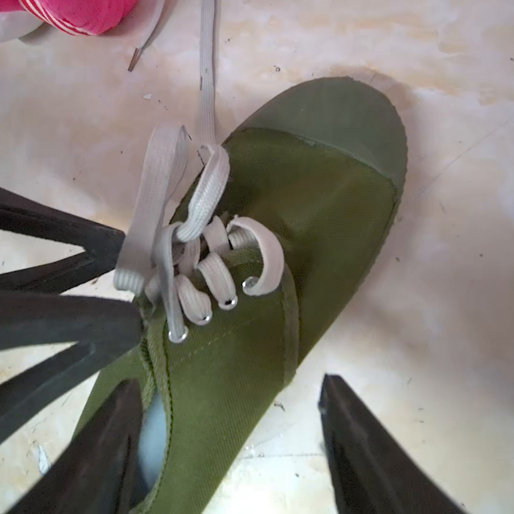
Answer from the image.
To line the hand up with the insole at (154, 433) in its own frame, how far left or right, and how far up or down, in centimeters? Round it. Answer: Left: 3 cm, then down: 5 cm.
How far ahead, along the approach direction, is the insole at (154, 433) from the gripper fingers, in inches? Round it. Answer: 1 in.
